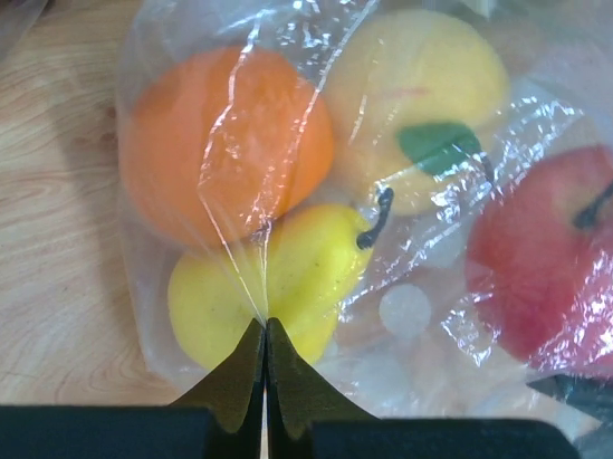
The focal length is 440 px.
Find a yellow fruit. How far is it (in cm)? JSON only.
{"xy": [415, 67], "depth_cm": 17.9}
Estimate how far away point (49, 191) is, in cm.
18.6
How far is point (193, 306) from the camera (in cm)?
16.0
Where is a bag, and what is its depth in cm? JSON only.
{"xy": [379, 175], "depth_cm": 18.2}
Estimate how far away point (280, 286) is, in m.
0.153
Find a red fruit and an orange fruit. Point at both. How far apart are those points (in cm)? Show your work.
Red fruit: at (543, 246), depth ~ 17.5 cm
Orange fruit: at (228, 139), depth ~ 15.9 cm
Gap in the image plane ~ 13.2 cm
Depth gap = 17.5 - 15.9 = 1.6 cm
Straight-line distance = sqrt(gap in the image plane**2 + depth gap**2) = sqrt(13.2**2 + 1.6**2) = 13.3 cm
